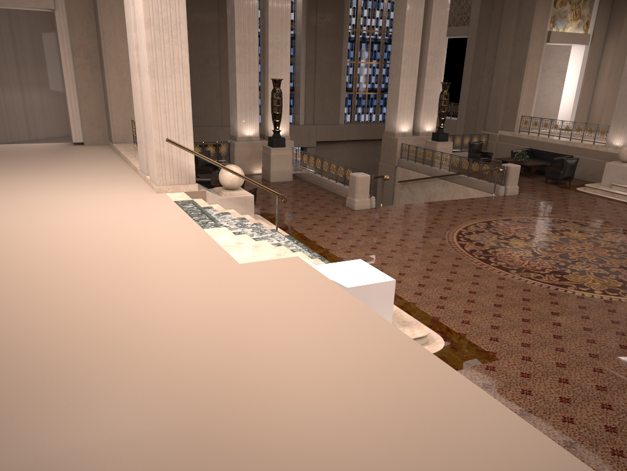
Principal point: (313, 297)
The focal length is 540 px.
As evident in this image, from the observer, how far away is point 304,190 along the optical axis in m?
14.8

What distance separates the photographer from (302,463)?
3206 millimetres

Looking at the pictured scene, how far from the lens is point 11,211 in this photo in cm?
819

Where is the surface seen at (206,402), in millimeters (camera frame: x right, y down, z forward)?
(-743, 729, 3749)

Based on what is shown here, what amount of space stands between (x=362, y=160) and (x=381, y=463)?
24824mm

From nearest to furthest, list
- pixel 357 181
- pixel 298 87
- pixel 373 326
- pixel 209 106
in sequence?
pixel 373 326
pixel 357 181
pixel 209 106
pixel 298 87

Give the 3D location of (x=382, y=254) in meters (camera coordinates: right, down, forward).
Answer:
(1.28, -0.80, 9.94)

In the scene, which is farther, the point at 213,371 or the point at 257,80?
the point at 257,80

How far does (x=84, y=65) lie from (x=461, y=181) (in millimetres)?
10920

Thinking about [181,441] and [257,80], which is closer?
[181,441]

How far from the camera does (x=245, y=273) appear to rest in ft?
19.9

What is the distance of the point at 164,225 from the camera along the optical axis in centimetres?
774

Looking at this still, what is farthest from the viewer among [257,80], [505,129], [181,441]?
[505,129]

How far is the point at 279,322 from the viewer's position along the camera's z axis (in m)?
4.96

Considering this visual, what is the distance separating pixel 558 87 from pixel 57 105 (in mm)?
21398

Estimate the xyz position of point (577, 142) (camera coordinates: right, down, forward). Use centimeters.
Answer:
(874, -512, 1784)

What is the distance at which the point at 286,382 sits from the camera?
4.02 m

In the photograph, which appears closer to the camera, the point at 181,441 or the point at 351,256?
the point at 181,441

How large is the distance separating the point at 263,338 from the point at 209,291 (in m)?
1.20

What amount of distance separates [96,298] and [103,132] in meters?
11.0

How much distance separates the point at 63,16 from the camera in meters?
13.4

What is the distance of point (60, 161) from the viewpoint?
12.3 m

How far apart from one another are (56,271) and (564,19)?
21494 mm
